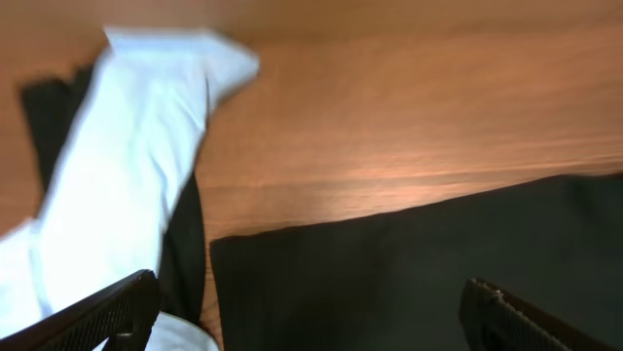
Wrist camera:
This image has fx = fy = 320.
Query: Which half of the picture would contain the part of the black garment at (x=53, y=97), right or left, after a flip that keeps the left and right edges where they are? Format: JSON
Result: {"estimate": "left"}
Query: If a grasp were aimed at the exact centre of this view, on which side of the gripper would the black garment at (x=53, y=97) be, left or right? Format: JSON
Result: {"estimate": "left"}
